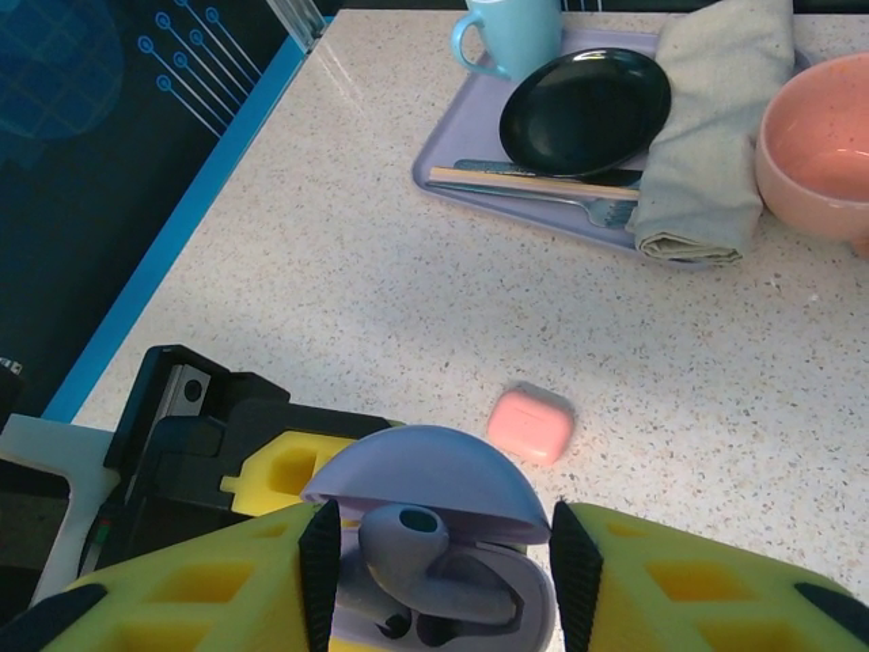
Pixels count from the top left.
After an up-down flip of the picture, where would the lilac earbud at pixel (402, 537) sit relative to the pink cup at pixel (812, 141): left or right? Answer in JSON.
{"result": "left"}
Suppose this picture is shown in an ordinary, unmirrored preview. Does the lilac earbud at pixel (402, 537) appear on the right or left side of the pink cup at pixel (812, 141)? Answer in JSON.
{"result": "left"}
Would the lilac earbud at pixel (402, 537) need a longer hook than the pink cup at pixel (812, 141) to pull it in to the camera? Answer in JSON.
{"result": "no"}
Considering only the pink cup at pixel (812, 141) and the lilac earbud at pixel (402, 537), is the pink cup at pixel (812, 141) in the background or the foreground? Answer in JSON.
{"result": "the background"}
